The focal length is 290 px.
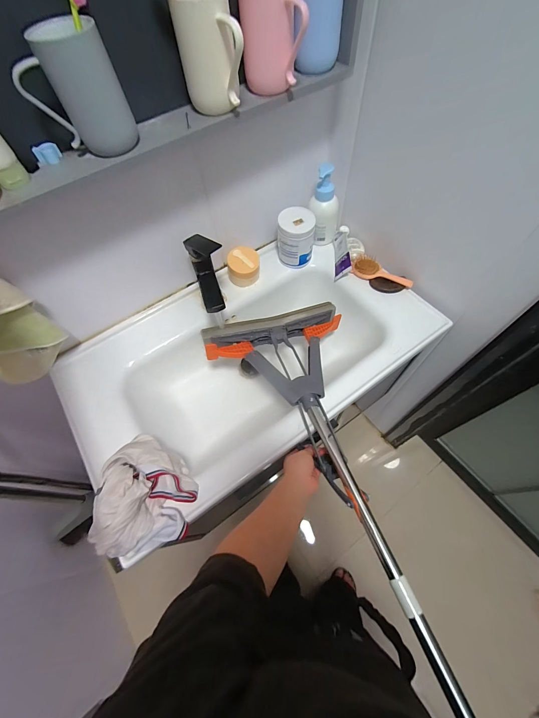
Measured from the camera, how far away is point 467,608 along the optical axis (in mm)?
1119

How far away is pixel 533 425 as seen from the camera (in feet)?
3.871

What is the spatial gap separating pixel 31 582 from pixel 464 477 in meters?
1.644

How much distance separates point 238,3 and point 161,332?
0.566 metres

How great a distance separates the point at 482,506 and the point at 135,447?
4.515 ft

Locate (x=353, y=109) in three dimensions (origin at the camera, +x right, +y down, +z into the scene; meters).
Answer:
(0.177, -0.523, 0.611)

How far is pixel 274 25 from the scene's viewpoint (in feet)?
1.371

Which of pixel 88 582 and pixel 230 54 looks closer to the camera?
pixel 230 54

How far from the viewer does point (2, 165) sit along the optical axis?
365 mm

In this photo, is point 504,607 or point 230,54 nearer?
point 230,54

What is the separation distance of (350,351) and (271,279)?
11.21 inches

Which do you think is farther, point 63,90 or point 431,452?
point 431,452

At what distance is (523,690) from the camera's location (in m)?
0.960

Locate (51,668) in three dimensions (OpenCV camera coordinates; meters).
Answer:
(-0.721, 1.023, 0.965)

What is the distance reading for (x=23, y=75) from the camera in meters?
0.330

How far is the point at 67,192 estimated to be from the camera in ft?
1.435

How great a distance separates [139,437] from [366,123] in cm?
79.6

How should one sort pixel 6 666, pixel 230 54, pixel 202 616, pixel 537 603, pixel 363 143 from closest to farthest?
pixel 202 616, pixel 230 54, pixel 363 143, pixel 6 666, pixel 537 603

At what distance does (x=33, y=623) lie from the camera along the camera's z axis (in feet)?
3.135

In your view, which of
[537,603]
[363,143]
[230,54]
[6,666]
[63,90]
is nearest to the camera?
[63,90]

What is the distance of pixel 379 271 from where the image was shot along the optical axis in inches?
29.10

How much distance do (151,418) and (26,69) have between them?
1.873 ft

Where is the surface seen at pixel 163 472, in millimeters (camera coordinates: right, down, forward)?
(-184, 197, 507)
